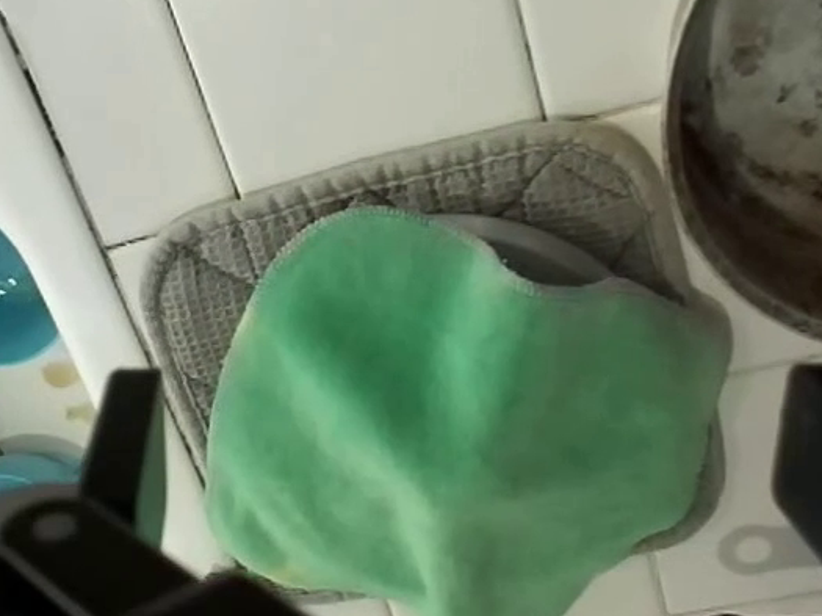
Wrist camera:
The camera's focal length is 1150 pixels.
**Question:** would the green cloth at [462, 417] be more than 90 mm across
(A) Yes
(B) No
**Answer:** (A) Yes

